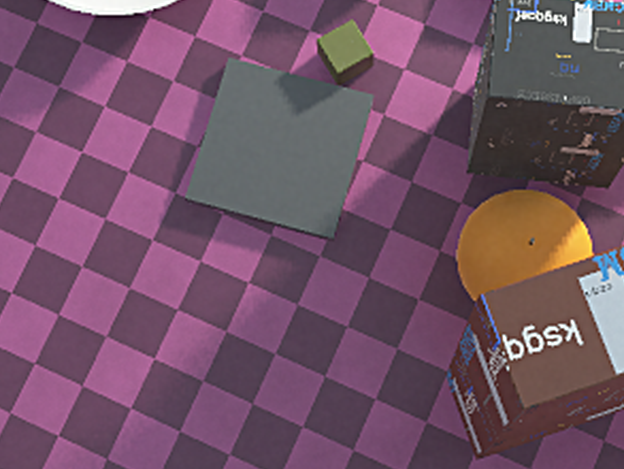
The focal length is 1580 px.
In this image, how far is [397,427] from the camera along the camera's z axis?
0.966m

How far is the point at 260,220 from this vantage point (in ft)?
3.250

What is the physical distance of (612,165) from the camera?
940mm

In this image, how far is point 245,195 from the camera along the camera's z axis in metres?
0.989

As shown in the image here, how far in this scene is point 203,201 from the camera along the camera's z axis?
98.9 centimetres

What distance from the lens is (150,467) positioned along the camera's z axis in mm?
964

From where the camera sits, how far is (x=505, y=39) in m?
0.846
